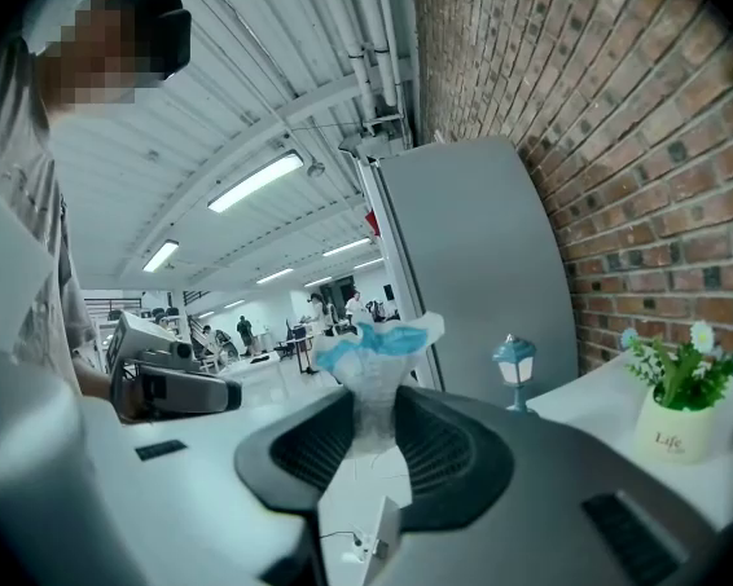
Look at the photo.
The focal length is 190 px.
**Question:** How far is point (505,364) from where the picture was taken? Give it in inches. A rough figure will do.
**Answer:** 10 inches

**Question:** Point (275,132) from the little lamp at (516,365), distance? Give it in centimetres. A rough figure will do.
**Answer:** 215 centimetres

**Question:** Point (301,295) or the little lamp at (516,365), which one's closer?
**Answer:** The little lamp at (516,365)

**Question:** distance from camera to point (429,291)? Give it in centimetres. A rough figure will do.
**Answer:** 55 centimetres

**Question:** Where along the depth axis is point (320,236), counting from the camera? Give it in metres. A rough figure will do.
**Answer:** 3.82 metres

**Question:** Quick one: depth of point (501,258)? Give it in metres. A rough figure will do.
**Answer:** 0.50 metres

